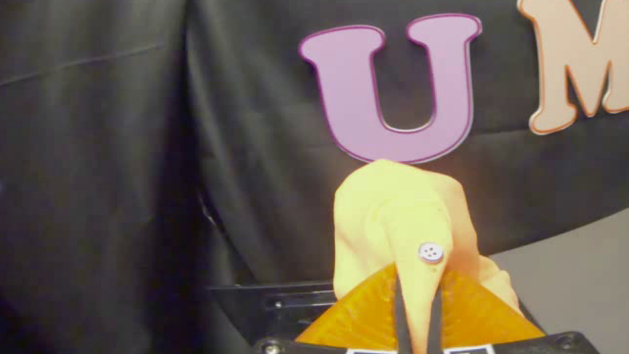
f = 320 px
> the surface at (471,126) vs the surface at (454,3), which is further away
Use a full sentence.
Ranking the surface at (471,126) and the surface at (454,3) by depth, the farther comes out as the surface at (471,126).
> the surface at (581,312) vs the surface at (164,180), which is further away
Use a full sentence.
Ranking the surface at (581,312) and the surface at (164,180) by depth, the farther comes out as the surface at (164,180).
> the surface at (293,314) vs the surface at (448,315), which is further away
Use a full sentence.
Ranking the surface at (293,314) and the surface at (448,315) by depth, the farther comes out as the surface at (293,314).
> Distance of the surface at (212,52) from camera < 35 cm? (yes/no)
No.
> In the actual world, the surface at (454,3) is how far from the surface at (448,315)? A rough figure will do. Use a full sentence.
Going straight from the surface at (454,3) to the surface at (448,315) covers 55 cm.
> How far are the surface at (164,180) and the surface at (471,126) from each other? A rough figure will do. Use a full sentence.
The vector from the surface at (164,180) to the surface at (471,126) has a length of 53 cm.
